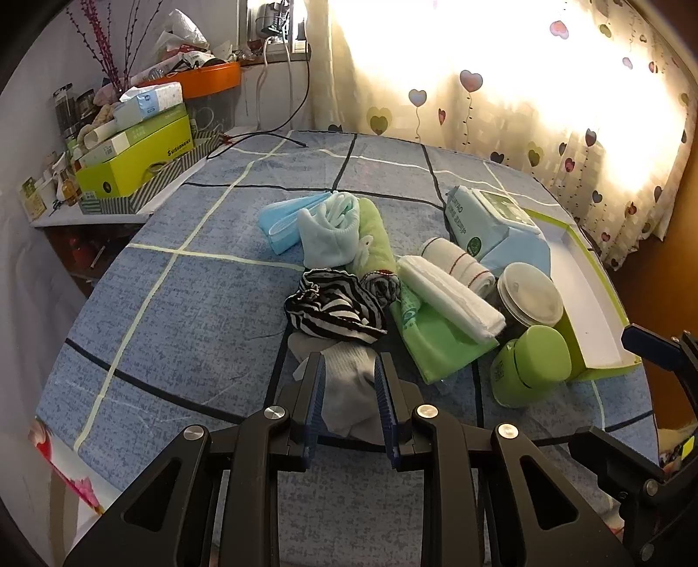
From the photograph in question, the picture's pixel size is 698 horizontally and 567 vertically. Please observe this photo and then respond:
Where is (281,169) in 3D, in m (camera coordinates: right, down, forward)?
(-0.114, -0.213, 0.418)

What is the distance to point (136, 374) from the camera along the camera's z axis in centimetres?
17.6

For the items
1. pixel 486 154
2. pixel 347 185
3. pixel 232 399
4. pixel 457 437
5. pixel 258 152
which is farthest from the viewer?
pixel 486 154

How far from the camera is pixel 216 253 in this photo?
278mm

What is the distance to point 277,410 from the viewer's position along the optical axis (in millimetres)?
81

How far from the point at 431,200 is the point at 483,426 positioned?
0.32 metres

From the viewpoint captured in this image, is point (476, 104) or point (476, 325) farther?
point (476, 104)

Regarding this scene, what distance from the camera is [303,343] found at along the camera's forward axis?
0.19 metres

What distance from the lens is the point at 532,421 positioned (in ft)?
0.57

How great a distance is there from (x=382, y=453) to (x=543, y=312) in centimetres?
17.1

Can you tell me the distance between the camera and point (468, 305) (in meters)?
0.18

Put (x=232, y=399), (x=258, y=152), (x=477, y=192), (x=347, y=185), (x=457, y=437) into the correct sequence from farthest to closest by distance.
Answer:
(x=258, y=152)
(x=347, y=185)
(x=477, y=192)
(x=232, y=399)
(x=457, y=437)

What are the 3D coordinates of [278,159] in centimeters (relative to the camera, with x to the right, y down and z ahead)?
(-12.5, -24.2, 43.4)

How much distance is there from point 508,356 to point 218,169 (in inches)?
20.18

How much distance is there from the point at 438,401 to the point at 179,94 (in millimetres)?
705

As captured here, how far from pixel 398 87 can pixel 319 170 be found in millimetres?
334

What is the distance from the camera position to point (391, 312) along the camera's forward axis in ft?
0.73

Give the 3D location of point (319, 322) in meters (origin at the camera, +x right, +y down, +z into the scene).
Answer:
(-0.018, 0.020, 0.179)

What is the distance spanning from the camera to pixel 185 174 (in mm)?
433

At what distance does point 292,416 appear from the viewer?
0.08m

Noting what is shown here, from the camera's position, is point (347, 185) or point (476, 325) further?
point (347, 185)

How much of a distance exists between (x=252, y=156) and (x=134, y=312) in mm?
376
